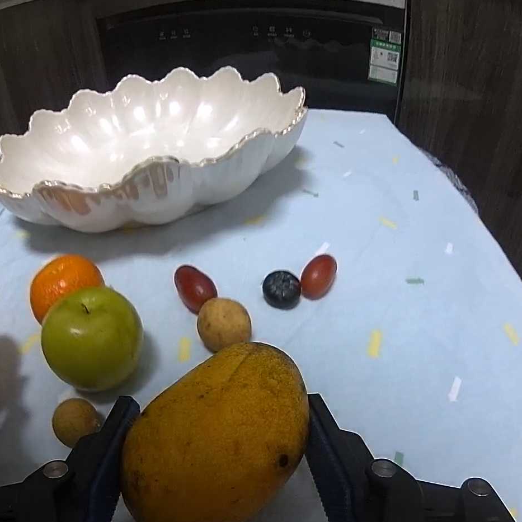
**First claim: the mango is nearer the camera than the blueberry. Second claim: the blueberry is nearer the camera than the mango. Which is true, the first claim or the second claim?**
the first claim

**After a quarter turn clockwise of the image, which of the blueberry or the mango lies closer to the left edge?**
the mango

